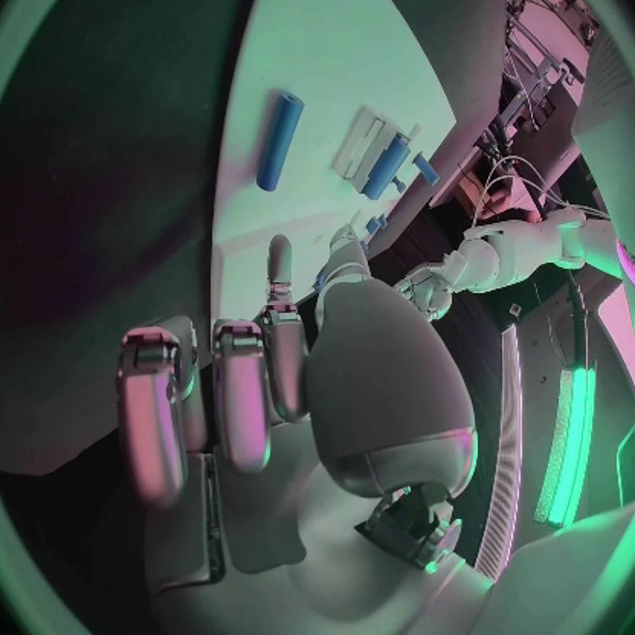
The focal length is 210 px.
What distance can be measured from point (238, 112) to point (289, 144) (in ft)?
0.104

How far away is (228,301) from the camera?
0.735 feet

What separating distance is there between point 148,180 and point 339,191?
0.182m

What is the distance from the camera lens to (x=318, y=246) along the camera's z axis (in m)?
0.285

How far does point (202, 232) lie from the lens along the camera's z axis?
0.131 m

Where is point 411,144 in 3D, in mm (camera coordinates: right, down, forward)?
(121, -176, 211)

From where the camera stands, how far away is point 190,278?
15.5 centimetres

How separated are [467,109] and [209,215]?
1.484 ft

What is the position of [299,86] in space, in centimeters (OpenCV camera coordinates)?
(-1.0, -10.4, 8.7)

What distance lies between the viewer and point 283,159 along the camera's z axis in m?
0.105

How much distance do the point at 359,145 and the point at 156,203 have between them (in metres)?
0.156

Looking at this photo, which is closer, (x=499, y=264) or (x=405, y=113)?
(x=405, y=113)

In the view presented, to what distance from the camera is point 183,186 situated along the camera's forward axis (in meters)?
0.095

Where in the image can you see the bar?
(280, 139)

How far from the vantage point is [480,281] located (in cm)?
32.8

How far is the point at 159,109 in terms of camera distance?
5.6cm

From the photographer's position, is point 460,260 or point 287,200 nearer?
point 287,200

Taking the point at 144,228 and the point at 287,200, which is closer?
the point at 144,228
